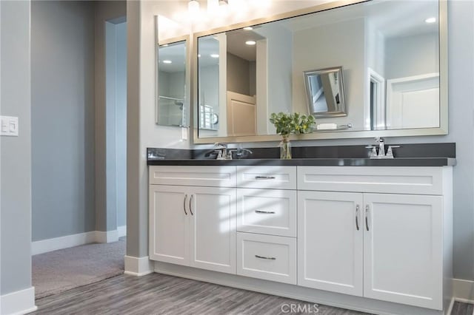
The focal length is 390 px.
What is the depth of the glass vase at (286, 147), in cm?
291.8
